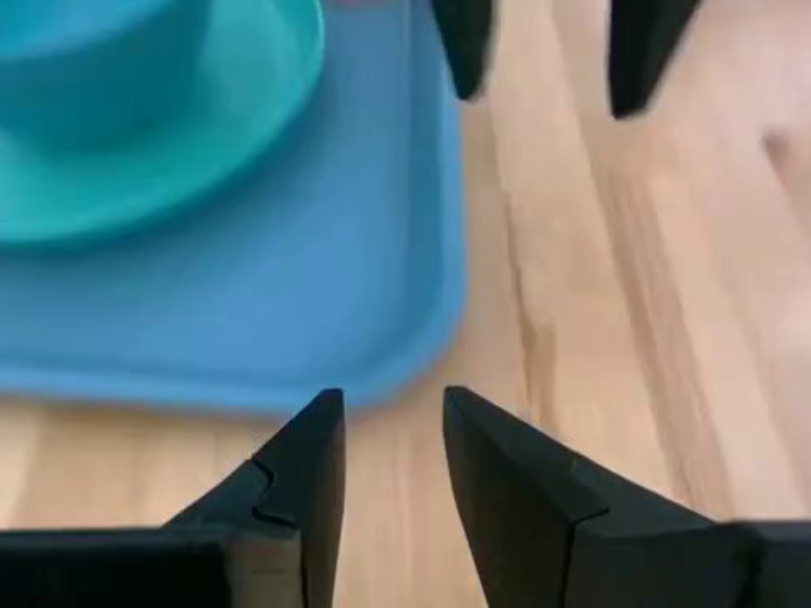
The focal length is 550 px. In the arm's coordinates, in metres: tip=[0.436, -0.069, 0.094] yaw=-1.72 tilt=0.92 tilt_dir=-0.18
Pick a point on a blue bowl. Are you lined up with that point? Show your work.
Blue bowl: pixel (68, 70)
Going straight down, the gripper lands at: (354, 514)
Offset right in the picture ≈ -0.107 m
Offset up in the picture ≈ 0.137 m
Picture right, in the arm's axes = (cos(yaw), sin(yaw)) = (cos(-1.72), sin(-1.72)) = (-0.149, -0.989)
Picture up, in the arm's axes = (-sin(yaw), cos(yaw)) = (0.989, -0.149)
Move = offset right × picture right + offset up × picture up = -0.107 × (-0.149, -0.989) + 0.137 × (0.989, -0.149) = (0.151, 0.085) m
Goal = tip + move = (0.436, -0.069) + (0.151, 0.085) = (0.587, 0.016) m
Length of the move = √(0.151² + 0.085²) = 0.173 m
Lined up (within 0.02 m)? 0.173 ≥ 0.02, so no
